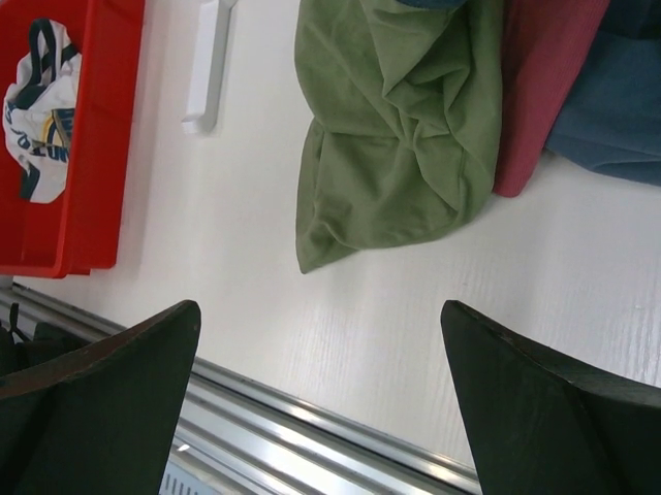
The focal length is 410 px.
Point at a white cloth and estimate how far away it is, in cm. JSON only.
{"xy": [39, 110], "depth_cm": 53.6}
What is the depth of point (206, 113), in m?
0.46
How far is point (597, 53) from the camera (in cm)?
22.6
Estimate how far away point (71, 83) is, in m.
0.53
